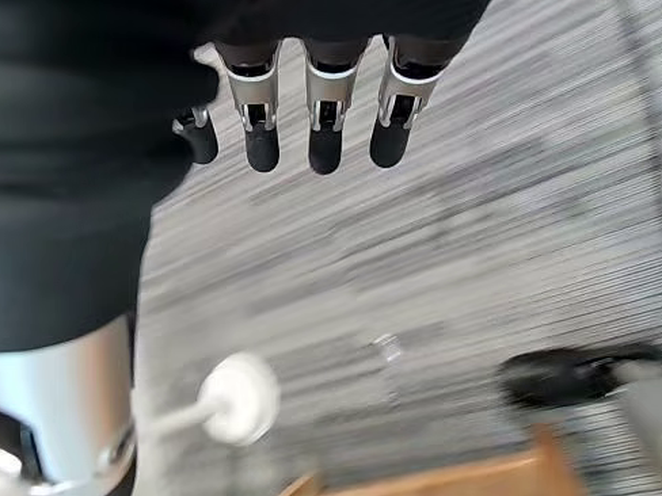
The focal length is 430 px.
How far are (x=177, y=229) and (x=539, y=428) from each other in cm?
67.2

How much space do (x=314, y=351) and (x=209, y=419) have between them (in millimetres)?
211

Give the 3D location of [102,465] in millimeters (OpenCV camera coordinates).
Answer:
(-41, 39, 74)

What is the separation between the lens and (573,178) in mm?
564

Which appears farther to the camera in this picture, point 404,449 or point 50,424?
point 404,449

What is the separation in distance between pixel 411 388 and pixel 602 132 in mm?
408

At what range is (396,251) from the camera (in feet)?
2.102

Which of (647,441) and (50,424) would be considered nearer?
(50,424)

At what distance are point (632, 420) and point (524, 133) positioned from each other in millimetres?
352

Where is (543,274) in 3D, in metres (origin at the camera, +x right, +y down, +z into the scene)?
(0.265, 0.033, 0.568)

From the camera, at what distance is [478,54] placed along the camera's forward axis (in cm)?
61.8

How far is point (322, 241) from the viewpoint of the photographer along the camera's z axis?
2.263 feet

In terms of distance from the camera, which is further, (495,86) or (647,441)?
(495,86)

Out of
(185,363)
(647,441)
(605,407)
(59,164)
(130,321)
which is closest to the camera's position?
(59,164)

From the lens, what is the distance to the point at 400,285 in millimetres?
635

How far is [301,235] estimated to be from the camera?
2.318ft

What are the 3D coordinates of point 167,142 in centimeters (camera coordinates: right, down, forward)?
(-2.4, -1.5, 6.0)

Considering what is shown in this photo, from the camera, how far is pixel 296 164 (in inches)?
28.37

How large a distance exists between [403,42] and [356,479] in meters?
0.653

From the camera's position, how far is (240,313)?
0.744 m

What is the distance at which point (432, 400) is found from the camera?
1.990 ft

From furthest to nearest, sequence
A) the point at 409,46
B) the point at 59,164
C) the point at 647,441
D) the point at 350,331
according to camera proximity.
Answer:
the point at 350,331 → the point at 647,441 → the point at 409,46 → the point at 59,164

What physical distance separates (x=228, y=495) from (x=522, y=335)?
0.548 metres
